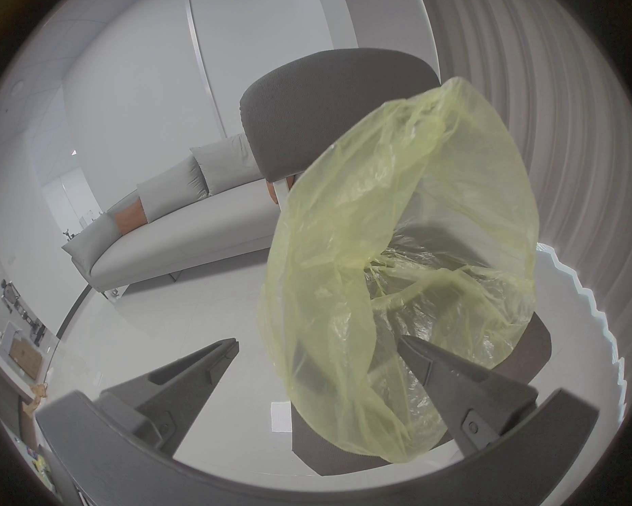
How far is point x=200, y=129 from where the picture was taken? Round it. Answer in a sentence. From the lens, point x=200, y=129 is about 1.13 metres away.
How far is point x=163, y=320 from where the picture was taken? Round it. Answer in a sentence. From the lens, point x=163, y=320 is about 0.86 metres away.
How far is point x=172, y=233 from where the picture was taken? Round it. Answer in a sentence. From the lens, point x=172, y=233 is about 0.90 metres away.
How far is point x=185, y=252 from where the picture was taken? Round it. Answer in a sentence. From the lens, point x=185, y=252 is about 0.93 metres away.
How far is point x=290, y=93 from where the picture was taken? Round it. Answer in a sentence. From the lens, point x=290, y=93 is about 0.22 metres away.
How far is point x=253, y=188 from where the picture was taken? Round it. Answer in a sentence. From the lens, point x=253, y=188 is about 1.00 metres away.
